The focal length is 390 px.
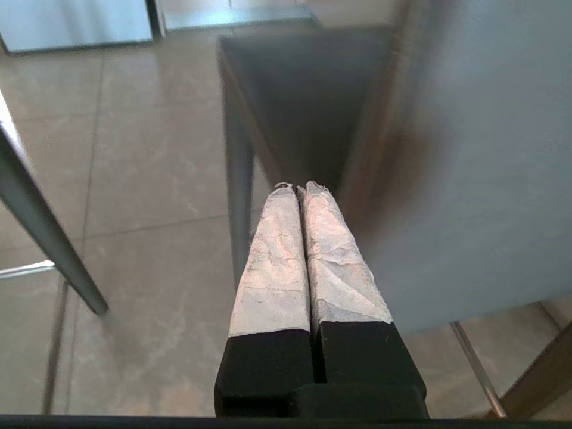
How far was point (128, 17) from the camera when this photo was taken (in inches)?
64.37

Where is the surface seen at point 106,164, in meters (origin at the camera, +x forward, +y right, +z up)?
(1.191, -0.570, 0.160)

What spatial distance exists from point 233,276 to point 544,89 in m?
0.85

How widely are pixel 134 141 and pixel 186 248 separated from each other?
51.0 cm

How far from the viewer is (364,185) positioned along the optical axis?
178mm

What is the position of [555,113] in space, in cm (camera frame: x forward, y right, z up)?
(15.1, 10.2, 3.8)

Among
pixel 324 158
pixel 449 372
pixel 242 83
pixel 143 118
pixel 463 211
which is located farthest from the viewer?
pixel 143 118

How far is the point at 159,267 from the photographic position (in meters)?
0.94

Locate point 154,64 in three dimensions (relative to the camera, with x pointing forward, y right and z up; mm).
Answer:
(1651, -573, 657)

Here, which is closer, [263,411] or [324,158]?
[263,411]

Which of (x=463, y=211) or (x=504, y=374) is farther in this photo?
(x=504, y=374)

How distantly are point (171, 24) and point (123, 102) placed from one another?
0.61 meters

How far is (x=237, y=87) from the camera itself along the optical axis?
1.444 feet

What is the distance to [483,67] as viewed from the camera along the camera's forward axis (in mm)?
130

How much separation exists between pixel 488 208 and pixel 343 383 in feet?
0.49

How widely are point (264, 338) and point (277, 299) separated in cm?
1.2

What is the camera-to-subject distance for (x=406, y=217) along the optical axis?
183mm

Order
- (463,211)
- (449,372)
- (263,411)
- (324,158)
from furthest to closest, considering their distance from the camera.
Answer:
(449,372) → (324,158) → (463,211) → (263,411)

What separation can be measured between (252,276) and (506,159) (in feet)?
0.42

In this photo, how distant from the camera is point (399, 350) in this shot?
0.08 m

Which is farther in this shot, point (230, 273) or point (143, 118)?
point (143, 118)

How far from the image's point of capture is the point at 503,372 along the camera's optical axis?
820 millimetres

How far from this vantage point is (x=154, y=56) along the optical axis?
1701mm
